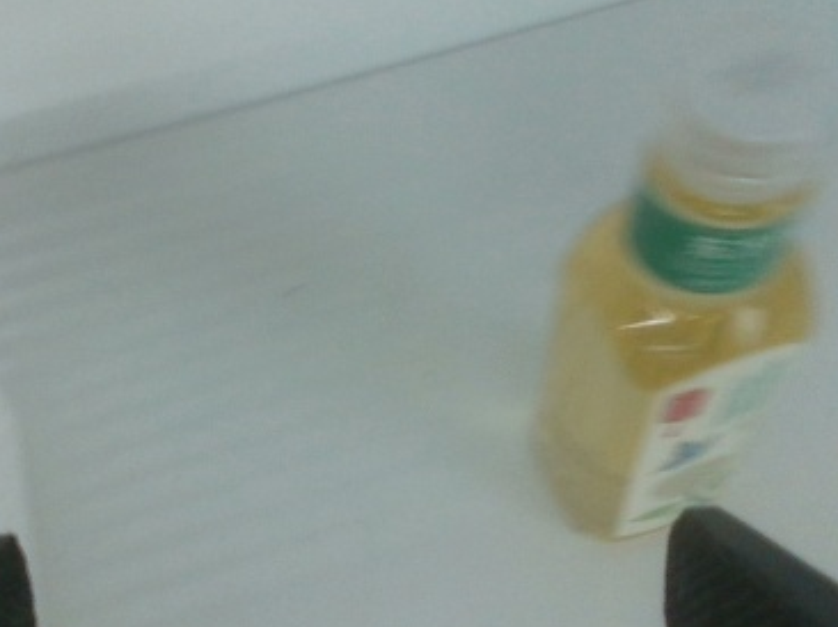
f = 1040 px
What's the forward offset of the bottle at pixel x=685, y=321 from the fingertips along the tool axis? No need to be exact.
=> 6 in.
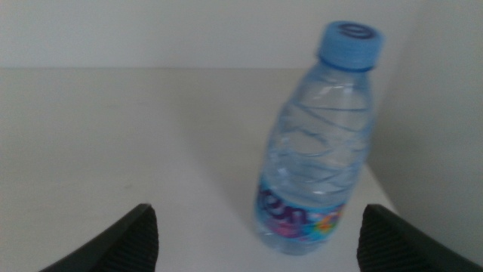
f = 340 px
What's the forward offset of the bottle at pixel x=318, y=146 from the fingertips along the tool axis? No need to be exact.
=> 3 in.
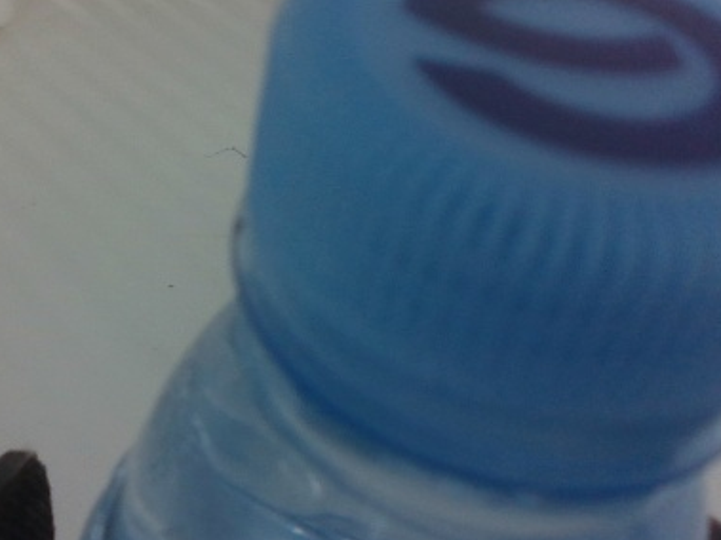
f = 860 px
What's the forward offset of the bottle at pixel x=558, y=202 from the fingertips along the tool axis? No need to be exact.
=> 7 in.
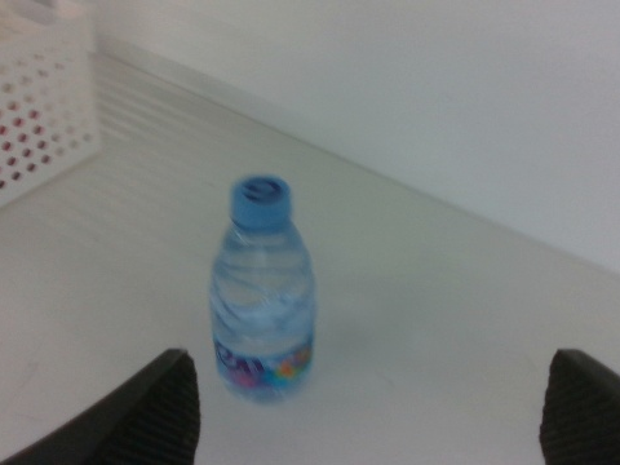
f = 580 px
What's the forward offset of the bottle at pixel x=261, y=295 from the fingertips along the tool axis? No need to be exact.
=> 8 in.
